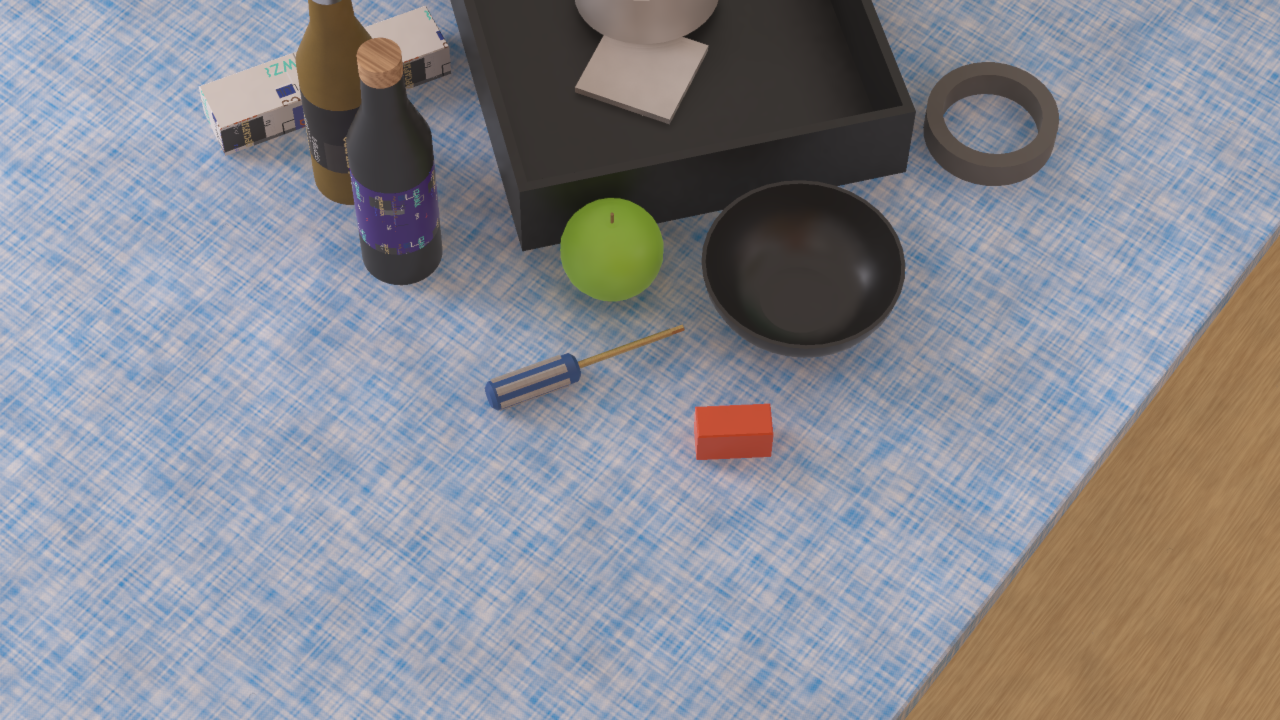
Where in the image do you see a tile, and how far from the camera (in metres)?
[642,75], 1.992 metres

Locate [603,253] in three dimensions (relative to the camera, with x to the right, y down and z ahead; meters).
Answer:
(-0.026, -0.076, 1.837)

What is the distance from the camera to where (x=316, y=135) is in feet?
6.146

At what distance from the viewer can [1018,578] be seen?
98.18 inches

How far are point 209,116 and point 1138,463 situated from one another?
3.492ft

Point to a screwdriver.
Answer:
(553,374)

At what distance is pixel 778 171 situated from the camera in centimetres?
191.3

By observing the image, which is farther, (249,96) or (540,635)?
(249,96)

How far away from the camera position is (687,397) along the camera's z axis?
72.73 inches

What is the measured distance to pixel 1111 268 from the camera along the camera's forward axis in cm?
191.1

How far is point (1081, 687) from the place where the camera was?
95.77 inches

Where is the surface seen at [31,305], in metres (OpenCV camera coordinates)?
(-0.446, -0.040, 1.883)

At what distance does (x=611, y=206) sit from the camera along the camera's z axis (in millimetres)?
1854

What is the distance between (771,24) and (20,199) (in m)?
0.596

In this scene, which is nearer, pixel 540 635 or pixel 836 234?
pixel 540 635

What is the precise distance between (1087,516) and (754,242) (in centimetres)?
76.3

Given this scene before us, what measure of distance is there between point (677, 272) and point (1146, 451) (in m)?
0.836

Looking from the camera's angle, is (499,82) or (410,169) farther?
(499,82)

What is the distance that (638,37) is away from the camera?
1999 millimetres
